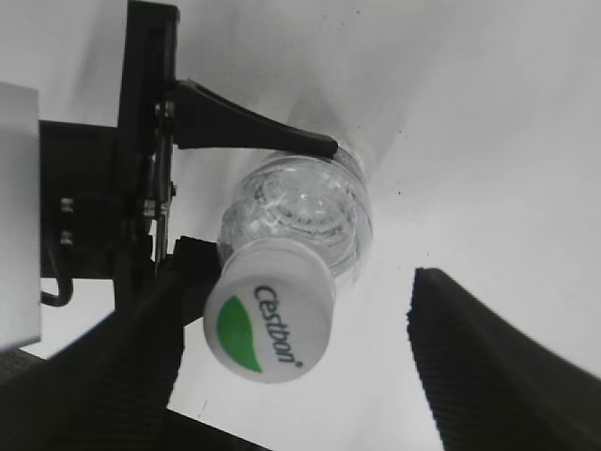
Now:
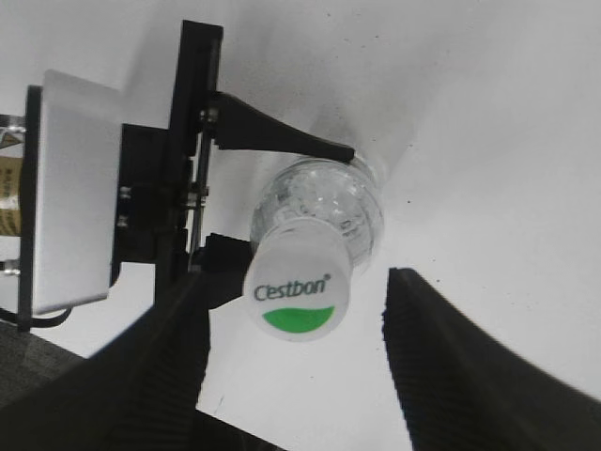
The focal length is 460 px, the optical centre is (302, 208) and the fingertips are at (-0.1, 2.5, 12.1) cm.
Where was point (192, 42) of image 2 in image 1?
[141, 27]
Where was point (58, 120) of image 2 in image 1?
out of view
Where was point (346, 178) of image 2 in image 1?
[328, 176]
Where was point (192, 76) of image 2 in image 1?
[142, 66]
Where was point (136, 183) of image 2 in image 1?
[80, 193]
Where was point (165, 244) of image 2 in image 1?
[122, 259]
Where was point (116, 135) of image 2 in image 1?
[33, 143]
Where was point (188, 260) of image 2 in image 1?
[153, 270]
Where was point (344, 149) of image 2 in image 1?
[324, 143]
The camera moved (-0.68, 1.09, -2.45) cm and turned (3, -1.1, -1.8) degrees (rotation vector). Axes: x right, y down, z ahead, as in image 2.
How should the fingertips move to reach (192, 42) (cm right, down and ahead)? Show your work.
Match in image 1: (141, 27)
Lens distortion: small
With the camera's turn undone = (141, 27) rotated by (-3, 1.1, 1.8) degrees = (159, 51)
Parallax in x = 159 - 192 = -33 px
Pixels from centre = 159 - 302 = -143 px
Depth = (focal length * move right - pixels from centre * move ahead) / parallax = (460 * (-0.68) - (-143) * (-2.45)) / (-33) = (-312.8 - 350.35) / (-33) = -663.15 / (-33) = 20.1 cm
Right of the camera = (x - centre x) * depth / focal length = (192 - 302) * 20.1 / 460 = -4.8 cm
Down from the camera = (y - centre y) * depth / focal length = (42 - 208) * 20.1 / 460 = -7.3 cm
From the fingertips = (right, down, depth) - fingertips = (-4.8, -7.3, 20.1) - (-0.1, 2.5, 12.1) = (-4.7, -9.8, 8.0) cm
Between the fingers? no
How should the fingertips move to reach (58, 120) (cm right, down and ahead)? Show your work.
Match in image 1: out of view, so can't triangulate
Depth by eye: about 12.9 cm
Right of the camera = (x - centre x) * depth / focal length = (58 - 302) * 12.9 / 460 = -6.8 cm
Down from the camera = (y - centre y) * depth / focal length = (120 - 208) * 12.9 / 460 = -2.5 cm
From the fingertips = (right, down, depth) - fingertips = (-6.8, -2.5, 12.9) - (-0.1, 2.5, 12.1) = (-6.7, -5.0, 0.8) cm
Between the fingers? no
